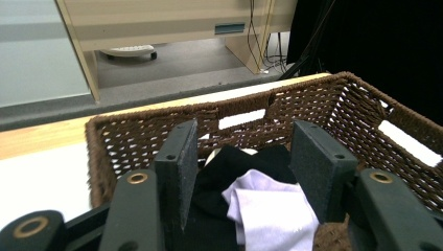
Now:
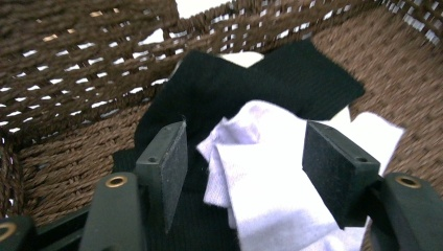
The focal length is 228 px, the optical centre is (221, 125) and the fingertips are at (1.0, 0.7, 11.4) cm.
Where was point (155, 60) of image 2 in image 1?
[203, 147]
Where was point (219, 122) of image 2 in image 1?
[235, 180]
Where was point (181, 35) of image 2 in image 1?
[217, 136]
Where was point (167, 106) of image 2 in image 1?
[211, 169]
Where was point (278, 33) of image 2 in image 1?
[266, 140]
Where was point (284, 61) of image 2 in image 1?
[269, 154]
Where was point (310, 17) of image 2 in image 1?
[284, 133]
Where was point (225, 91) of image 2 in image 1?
[239, 164]
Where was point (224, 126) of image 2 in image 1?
[237, 180]
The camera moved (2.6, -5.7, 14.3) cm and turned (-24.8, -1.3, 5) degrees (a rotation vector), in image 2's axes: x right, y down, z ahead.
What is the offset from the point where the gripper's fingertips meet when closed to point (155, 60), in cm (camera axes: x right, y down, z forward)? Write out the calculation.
In image 1: (203, 147)
Lens distortion: small
Without the rotation = (203, 147) rotated by (24.8, 1.3, -5) degrees = (205, 47)
Parallax in x = 205 - 155 = 50 px
Pixels from centre = 205 - 221 = -16 px
Depth = (focal length * move right - pixels from centre * move ahead) / parallax = (228 * 2.6 - (-16) * 14.3) / 50 = (592.8 - (-228.8)) / 50 = 821.6 / 50 = 16.4 cm
Right of the camera = (x - centre x) * depth / focal length = (155 - 221) * 16.4 / 228 = -4.7 cm
Down from the camera = (y - centre y) * depth / focal length = (60 - 125) * 16.4 / 228 = -4.7 cm
Offset = (right, down, depth) - fingertips = (-4.7, -4.7, 16.4) - (1.0, 0.7, 11.4) = (-5.7, -5.4, 5.0) cm
Between the fingers? no
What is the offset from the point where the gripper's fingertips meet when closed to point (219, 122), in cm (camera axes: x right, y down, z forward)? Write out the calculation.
In image 1: (235, 180)
Lens distortion: small
Without the rotation = (235, 180) rotated by (24.8, 1.3, -5) degrees = (241, 78)
Parallax in y = 78 - 122 = -44 px
Pixels from centre = 78 - 125 = -47 px
Depth = (focal length * move down - pixels from centre * move ahead) / parallax = (228 * (-5.7) - (-47) * 14.3) / (-44) = (-1299.6 - (-672.1)) / (-44) = -627.5 / (-44) = 14.3 cm
Right of the camera = (x - centre x) * depth / focal length = (219 - 221) * 14.3 / 228 = -0.1 cm
Down from the camera = (y - centre y) * depth / focal length = (122 - 125) * 14.3 / 228 = -0.2 cm
Offset = (right, down, depth) - fingertips = (-0.1, -0.2, 14.3) - (1.0, 0.7, 11.4) = (-1.1, -0.9, 2.9) cm
Between the fingers? no
